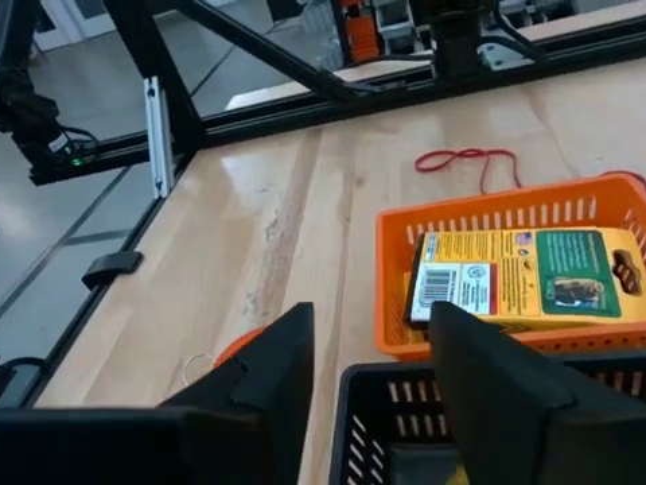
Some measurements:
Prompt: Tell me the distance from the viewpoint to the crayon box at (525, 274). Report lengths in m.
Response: The crayon box at (525, 274) sits about 0.234 m away.

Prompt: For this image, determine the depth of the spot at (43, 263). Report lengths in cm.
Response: Roughly 210.1 cm from the viewpoint.

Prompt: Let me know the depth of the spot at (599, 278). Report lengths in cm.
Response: Roughly 21.9 cm from the viewpoint.

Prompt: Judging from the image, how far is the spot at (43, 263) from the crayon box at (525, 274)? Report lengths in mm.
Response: Just about 2371 mm.

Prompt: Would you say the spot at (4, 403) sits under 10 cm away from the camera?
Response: no

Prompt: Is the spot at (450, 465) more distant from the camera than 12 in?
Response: no

